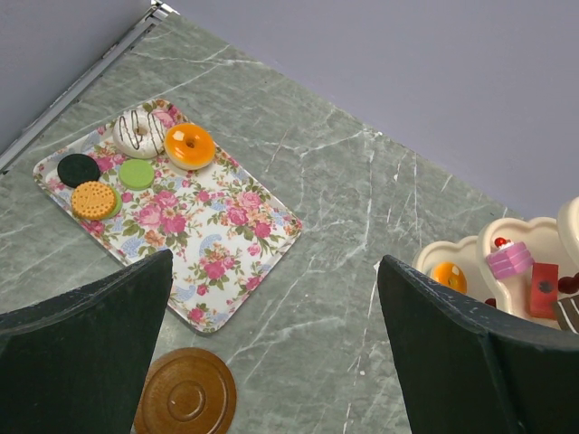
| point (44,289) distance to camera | 38.3 centimeters. |
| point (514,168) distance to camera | 68.4 centimeters. |
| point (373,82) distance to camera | 63.5 centimeters. |
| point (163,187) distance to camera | 47.9 centimeters. |
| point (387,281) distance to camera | 13.4 centimeters. |
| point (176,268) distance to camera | 44.2 centimeters. |
